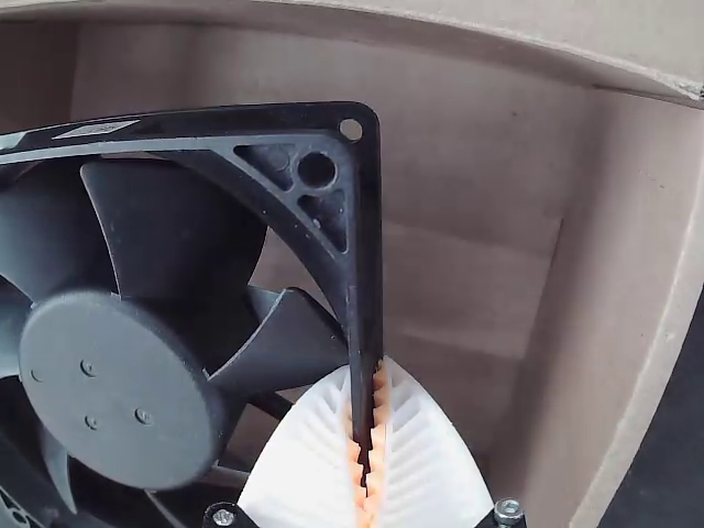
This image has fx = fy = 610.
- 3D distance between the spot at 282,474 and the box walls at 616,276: 2.9 in
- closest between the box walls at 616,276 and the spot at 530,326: the box walls at 616,276
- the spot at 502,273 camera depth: 6.7 in
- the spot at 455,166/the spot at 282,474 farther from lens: the spot at 455,166
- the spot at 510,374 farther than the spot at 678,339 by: 3.9 in
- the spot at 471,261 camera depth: 6.8 in
